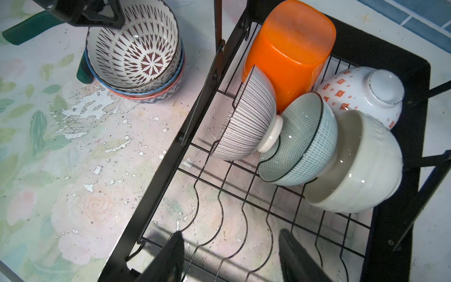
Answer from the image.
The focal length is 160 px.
If only the left half of the picture were kept, would the cream bowl at [362, 179] be cropped out?
yes

Suppose the cream bowl at [362, 179] moved straight down the image without any sideways drift. Would it end up in the right half of the frame?
yes

